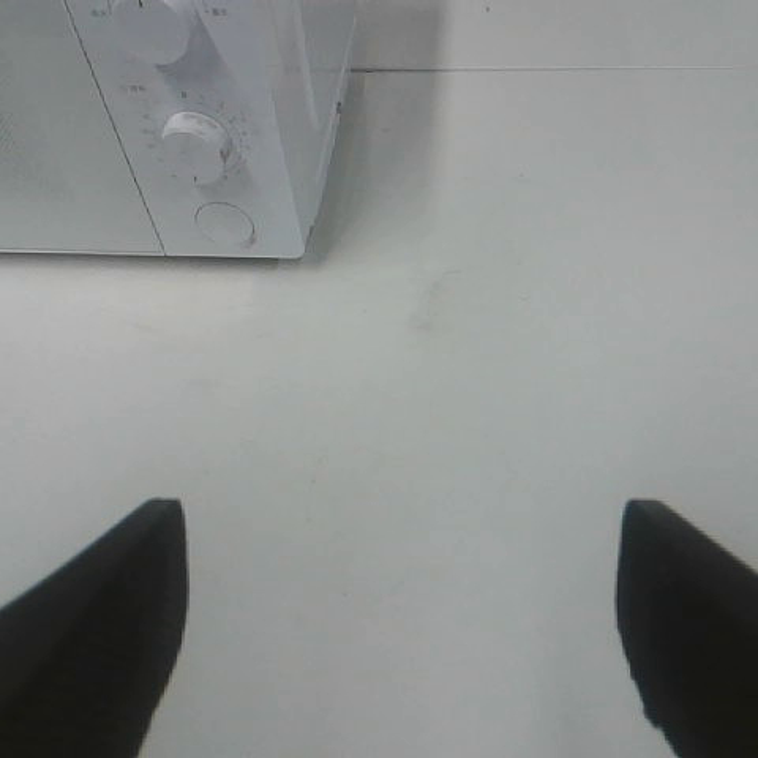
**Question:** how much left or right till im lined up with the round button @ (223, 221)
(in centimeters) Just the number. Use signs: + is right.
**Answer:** -10.4

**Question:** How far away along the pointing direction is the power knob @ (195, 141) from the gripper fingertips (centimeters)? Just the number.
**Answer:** 33.5

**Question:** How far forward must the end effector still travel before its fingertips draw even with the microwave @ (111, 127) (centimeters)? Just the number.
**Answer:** 35.7

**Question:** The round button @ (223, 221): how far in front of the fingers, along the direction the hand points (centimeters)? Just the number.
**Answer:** 38.7

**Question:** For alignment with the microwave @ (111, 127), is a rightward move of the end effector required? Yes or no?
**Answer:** No

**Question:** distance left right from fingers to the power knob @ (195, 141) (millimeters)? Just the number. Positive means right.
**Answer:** -104

